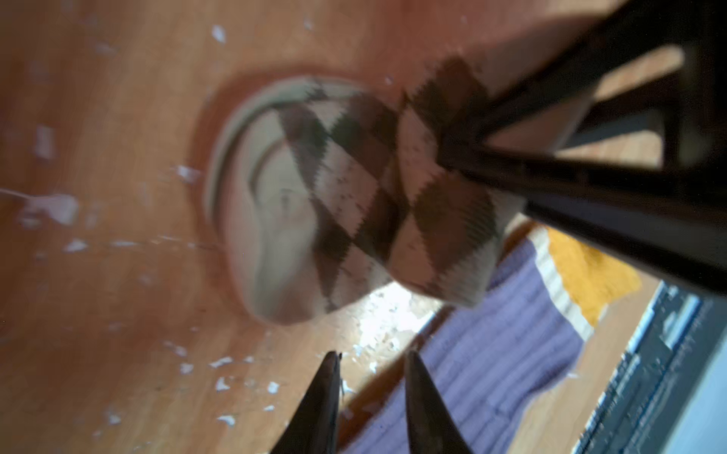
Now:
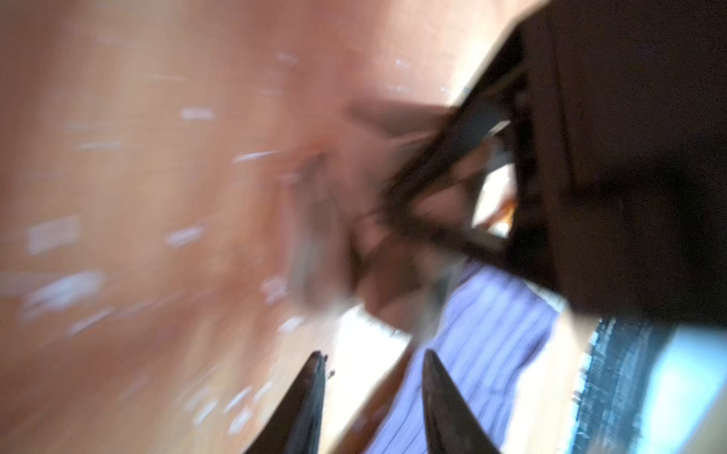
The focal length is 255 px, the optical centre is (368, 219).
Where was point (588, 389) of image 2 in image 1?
[598, 430]
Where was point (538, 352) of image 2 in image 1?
[556, 380]
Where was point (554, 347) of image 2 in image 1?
[572, 381]
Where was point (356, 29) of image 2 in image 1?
out of view
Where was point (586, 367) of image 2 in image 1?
[603, 407]
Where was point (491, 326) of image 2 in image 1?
[509, 342]
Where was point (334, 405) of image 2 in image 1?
hidden
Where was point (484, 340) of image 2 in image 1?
[499, 355]
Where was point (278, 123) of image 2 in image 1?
[307, 61]
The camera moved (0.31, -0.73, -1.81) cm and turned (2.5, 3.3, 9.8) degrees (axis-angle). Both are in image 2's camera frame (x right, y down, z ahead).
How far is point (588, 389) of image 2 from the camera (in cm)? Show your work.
In image 1: (598, 430)
Lens distortion: small, but non-square pixels can throw off triangulation
Estimated depth ≈ 23.0 cm
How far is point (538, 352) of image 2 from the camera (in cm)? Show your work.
In image 1: (556, 380)
Lens distortion: small, but non-square pixels can throw off triangulation
Estimated depth ≈ 18.1 cm
